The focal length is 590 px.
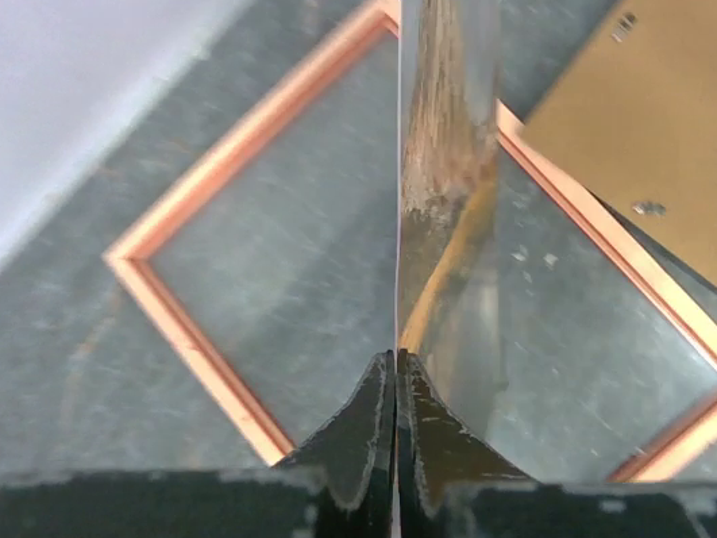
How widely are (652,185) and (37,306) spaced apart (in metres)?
0.545

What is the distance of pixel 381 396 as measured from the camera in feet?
0.354

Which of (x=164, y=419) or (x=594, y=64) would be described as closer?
(x=594, y=64)

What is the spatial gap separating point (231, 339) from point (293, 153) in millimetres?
170

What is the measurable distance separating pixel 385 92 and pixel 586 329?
0.845ft

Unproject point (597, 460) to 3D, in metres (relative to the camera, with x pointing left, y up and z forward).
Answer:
(-0.187, -0.149, 0.437)

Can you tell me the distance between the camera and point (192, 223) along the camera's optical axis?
1.747 ft

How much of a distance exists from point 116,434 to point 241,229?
21.5 cm

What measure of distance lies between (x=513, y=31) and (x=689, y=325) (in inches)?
10.75

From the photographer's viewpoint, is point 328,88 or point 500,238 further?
point 328,88

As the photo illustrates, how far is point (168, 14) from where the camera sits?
516 millimetres

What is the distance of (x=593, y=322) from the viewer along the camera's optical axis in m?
0.446

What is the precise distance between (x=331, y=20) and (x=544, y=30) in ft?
0.598

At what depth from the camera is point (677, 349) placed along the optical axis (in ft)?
1.405

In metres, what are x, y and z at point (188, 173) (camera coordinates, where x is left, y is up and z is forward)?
(0.150, 0.084, 0.538)

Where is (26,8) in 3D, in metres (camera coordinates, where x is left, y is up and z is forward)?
(0.230, 0.181, 0.431)

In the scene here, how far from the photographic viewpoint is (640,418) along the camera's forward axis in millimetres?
432

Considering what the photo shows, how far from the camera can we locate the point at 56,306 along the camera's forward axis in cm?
55.8

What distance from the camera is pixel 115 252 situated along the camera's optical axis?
528mm

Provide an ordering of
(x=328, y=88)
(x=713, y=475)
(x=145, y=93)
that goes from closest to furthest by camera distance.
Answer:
(x=713, y=475), (x=328, y=88), (x=145, y=93)

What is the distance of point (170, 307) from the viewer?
0.519 metres

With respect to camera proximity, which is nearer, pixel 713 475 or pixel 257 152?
pixel 713 475

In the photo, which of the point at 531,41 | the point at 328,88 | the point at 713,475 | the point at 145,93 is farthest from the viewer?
the point at 145,93
